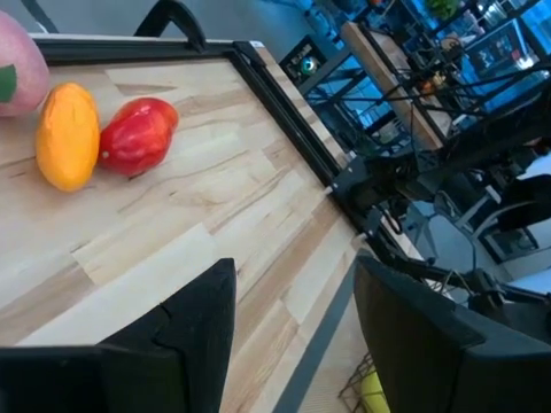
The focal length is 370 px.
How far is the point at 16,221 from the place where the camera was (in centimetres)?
28.6

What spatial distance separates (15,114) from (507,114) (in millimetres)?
604

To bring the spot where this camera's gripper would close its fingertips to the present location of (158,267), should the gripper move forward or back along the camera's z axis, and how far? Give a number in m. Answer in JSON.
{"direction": "forward", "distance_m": 0.250}

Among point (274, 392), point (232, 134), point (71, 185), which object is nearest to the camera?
point (71, 185)

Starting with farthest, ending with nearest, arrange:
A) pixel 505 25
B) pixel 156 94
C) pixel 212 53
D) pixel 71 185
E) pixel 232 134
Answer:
pixel 505 25 → pixel 212 53 → pixel 232 134 → pixel 156 94 → pixel 71 185

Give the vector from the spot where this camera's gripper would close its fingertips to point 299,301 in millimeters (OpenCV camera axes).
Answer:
(24, 103, 376)

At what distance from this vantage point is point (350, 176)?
740 millimetres

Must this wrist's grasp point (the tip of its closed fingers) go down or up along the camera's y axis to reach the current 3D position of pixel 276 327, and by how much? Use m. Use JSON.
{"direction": "down", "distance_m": 0.121}

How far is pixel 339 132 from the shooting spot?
276.6 cm

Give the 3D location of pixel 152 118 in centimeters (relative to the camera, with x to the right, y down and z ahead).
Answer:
(-12.7, -9.0, 37.9)

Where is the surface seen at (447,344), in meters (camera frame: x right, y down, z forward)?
(0.028, 0.023, 0.062)

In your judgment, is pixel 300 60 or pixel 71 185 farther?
pixel 300 60

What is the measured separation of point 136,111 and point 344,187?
434 mm

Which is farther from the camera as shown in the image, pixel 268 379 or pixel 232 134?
pixel 232 134

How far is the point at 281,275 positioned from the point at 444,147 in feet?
1.12

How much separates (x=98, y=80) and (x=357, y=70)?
274.2 cm

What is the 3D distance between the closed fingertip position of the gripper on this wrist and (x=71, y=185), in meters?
0.27

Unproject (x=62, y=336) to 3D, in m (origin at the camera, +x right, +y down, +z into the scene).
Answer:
(-0.159, 0.098, 0.269)

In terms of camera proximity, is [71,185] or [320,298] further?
[320,298]

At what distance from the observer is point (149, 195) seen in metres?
0.40

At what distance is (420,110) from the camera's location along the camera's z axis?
186.5 cm

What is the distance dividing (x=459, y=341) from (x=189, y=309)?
48 mm

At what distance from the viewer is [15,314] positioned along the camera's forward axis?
0.834ft

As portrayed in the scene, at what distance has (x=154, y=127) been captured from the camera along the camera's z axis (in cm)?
37.6

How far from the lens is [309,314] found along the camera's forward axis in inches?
19.18

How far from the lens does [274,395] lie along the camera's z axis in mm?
381
